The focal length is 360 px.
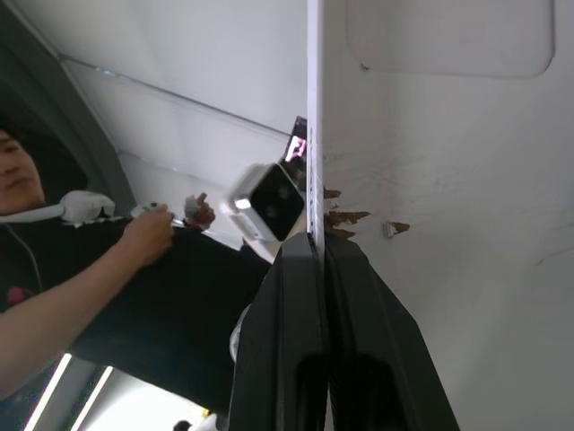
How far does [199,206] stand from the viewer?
893 millimetres

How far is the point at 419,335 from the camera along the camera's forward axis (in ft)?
0.215

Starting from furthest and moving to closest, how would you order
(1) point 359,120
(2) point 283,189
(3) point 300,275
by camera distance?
1. (2) point 283,189
2. (1) point 359,120
3. (3) point 300,275

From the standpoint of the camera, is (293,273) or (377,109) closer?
(293,273)

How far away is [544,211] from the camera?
0.132m

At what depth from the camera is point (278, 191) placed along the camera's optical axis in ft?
0.727

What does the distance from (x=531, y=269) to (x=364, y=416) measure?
10.5cm

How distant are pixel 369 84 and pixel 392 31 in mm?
27

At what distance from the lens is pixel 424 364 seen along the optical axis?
0.062m

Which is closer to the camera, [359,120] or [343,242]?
[343,242]

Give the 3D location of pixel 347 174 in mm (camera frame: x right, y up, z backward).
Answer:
(21, 13, -113)

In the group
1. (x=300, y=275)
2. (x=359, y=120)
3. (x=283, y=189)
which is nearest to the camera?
(x=300, y=275)

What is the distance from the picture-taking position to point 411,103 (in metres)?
0.121

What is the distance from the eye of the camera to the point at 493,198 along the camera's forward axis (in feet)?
0.422

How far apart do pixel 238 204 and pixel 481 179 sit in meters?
0.135

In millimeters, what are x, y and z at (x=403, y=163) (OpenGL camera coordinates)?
(41, 17, -119)

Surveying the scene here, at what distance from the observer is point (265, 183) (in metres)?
0.217

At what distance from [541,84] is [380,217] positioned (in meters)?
0.089

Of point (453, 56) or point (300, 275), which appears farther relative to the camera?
point (453, 56)

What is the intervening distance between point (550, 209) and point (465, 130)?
0.150 feet

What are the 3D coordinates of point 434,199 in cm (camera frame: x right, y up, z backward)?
(5.3, 0.5, -12.2)

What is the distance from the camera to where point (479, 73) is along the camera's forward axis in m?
0.129

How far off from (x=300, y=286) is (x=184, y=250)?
2.563 feet
